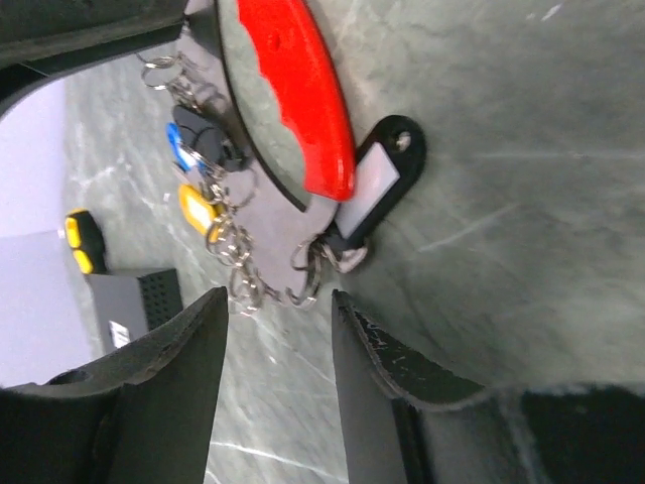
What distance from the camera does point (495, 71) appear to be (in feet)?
0.33

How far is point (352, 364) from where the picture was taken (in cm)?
8.4

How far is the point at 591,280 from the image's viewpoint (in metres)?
0.09

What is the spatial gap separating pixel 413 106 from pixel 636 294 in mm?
66

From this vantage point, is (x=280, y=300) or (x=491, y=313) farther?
(x=280, y=300)

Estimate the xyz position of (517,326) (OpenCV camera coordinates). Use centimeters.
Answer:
(4.6, 2.0, 10.6)

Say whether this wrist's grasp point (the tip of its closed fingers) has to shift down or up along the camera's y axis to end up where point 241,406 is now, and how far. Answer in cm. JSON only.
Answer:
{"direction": "down", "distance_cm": 7.1}

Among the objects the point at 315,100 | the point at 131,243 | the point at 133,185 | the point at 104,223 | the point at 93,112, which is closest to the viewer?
the point at 315,100

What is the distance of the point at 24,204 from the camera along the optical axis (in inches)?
23.53

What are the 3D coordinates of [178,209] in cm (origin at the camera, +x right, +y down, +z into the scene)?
(-8.5, -1.9, 25.4)

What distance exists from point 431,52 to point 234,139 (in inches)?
3.93

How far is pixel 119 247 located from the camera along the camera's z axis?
37.4 centimetres

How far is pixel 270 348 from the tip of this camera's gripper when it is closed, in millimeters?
59

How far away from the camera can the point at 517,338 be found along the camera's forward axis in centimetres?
10.6

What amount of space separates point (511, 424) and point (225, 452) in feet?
0.88

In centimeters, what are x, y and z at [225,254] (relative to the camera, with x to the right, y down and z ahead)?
(-4.8, 0.6, 21.0)

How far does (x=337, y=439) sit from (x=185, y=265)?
0.14 meters

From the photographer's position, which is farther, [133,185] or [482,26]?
[133,185]

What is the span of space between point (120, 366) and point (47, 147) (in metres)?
0.58

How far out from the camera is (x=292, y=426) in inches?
7.63

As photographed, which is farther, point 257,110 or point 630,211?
point 257,110

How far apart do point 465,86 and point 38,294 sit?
683mm

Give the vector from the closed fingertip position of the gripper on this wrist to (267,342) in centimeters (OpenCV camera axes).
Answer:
(-1.1, 2.8, 5.1)

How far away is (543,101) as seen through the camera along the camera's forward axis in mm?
93

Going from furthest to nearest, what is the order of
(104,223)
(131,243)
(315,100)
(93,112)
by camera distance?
(104,223) > (93,112) > (131,243) > (315,100)

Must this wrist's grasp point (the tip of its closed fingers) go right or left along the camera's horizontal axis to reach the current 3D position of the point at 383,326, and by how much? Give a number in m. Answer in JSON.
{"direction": "right", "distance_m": 0.034}

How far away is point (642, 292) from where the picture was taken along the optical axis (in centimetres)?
8.5
